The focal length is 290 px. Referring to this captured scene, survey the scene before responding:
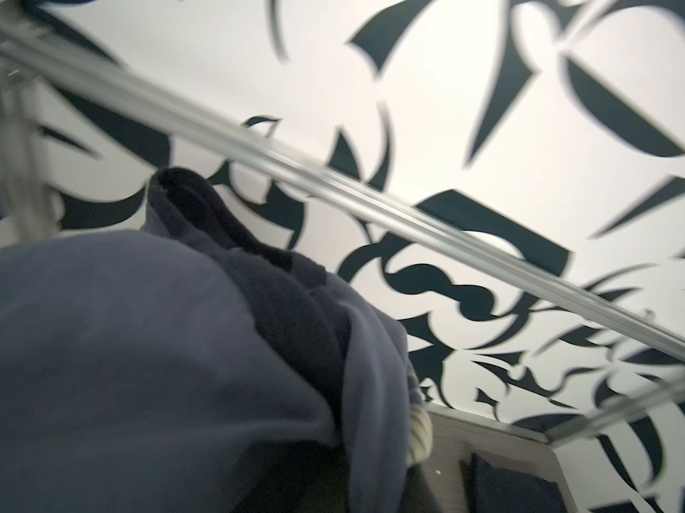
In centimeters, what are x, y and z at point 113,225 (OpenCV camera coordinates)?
(-31.1, -4.0, 40.9)

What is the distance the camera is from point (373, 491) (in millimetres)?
63

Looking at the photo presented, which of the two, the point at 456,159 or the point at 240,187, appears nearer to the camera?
the point at 456,159

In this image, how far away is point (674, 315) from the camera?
0.48 metres

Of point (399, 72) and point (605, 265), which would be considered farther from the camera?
point (605, 265)

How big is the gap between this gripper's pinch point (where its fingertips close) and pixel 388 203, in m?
0.29

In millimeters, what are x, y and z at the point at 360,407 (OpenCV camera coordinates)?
(5, 37, 75)

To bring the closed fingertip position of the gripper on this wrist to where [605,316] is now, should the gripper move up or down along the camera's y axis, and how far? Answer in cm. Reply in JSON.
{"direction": "down", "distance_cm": 4.7}

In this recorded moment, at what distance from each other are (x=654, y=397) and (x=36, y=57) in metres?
1.13

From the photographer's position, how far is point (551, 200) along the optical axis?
35.6cm

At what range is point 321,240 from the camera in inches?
16.22

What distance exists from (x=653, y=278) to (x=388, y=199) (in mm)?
451

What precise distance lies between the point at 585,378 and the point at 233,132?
32.28 inches

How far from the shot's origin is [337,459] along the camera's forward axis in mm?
68

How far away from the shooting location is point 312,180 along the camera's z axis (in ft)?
1.12

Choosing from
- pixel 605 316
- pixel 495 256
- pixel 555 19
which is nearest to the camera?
pixel 555 19

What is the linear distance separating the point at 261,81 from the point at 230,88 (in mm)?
33

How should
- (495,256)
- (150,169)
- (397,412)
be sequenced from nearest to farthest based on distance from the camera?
(397,412)
(150,169)
(495,256)

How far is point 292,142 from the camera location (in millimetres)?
328

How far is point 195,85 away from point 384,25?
19.3 cm

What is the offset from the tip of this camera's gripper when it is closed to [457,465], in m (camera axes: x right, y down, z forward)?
(0.250, 0.385, 0.536)

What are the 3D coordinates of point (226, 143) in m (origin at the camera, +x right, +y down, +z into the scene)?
(-0.127, -0.117, 0.322)

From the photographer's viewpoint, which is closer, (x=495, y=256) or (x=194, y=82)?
(x=194, y=82)

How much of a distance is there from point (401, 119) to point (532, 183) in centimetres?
18.4

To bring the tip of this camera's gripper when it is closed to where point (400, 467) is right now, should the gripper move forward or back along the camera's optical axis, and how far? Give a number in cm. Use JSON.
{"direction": "back", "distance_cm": 3.2}

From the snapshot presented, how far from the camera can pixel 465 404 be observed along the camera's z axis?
2.322ft

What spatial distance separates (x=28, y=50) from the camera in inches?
10.30
